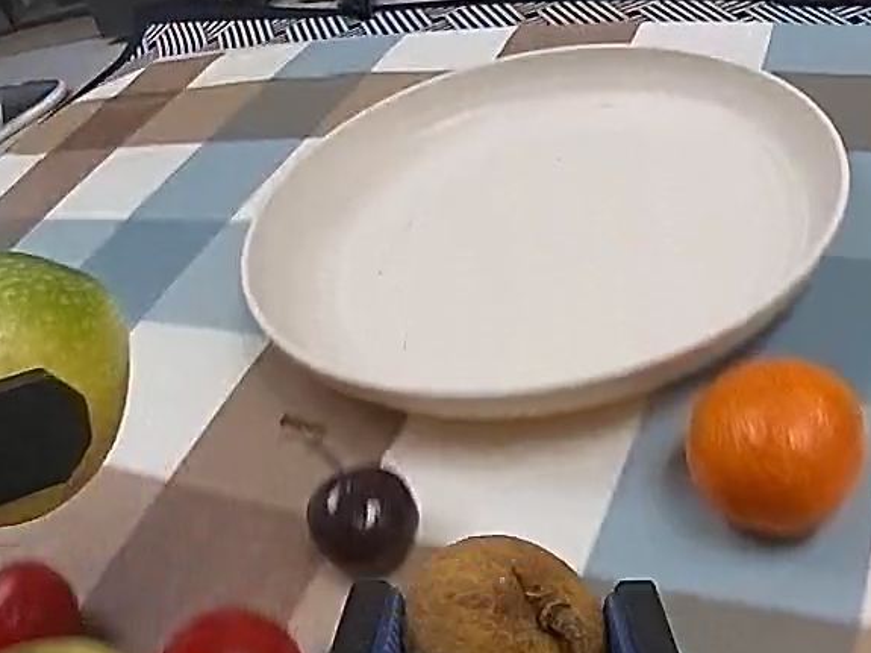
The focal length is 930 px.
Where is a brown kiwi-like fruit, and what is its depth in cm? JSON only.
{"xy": [502, 623], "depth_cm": 11.9}
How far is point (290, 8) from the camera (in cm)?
216.7
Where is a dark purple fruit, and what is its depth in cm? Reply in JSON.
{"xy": [359, 521], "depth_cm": 23.7}
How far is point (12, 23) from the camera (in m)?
2.661
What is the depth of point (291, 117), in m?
0.479
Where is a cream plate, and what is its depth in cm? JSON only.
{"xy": [535, 234], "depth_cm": 34.1}
